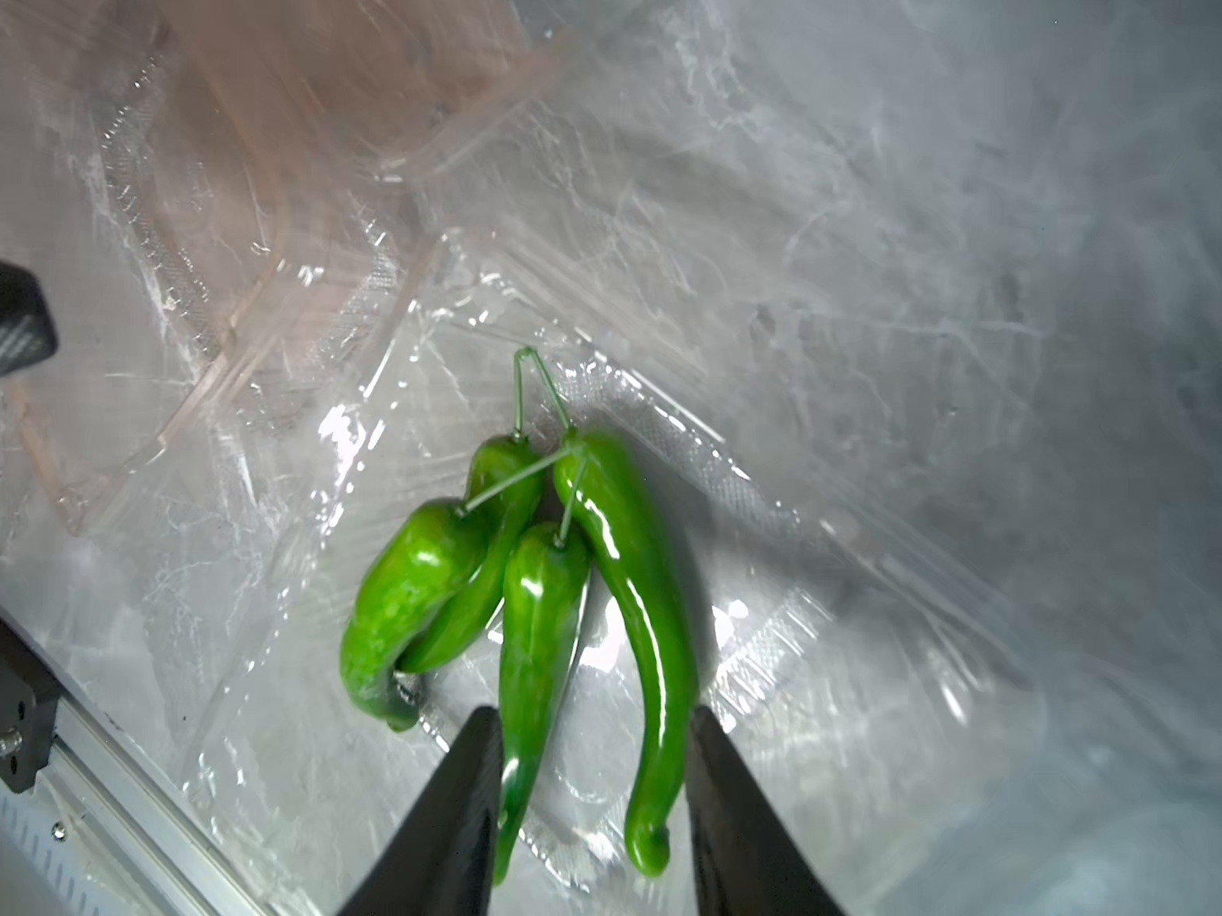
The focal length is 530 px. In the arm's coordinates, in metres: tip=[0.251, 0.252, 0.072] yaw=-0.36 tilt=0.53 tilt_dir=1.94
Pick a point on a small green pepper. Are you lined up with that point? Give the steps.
Small green pepper: at (614, 509)
Where the gripper would land: (653, 639)
Gap right in the image ~ -0.011 m
Gap up in the image ~ 0.030 m
Image right, in the arm's axes = (cos(yaw), sin(yaw)) = (cos(-0.36), sin(-0.36)) = (0.936, -0.352)
Image up, in the arm's axes = (-sin(yaw), cos(yaw)) = (0.352, 0.936)
Move = gap right * image right + gap up * image up = -0.011 * (0.936, -0.352) + 0.030 * (0.352, 0.936) = (0.000, 0.032) m
Target = tip + move = (0.251, 0.252) + (0.000, 0.032) = (0.251, 0.284) m
Length of the move = sqrt(0.000**2 + 0.032**2) = 0.032 m
Lined up (within 0.02 m)? 0.032 >= 0.02, so no
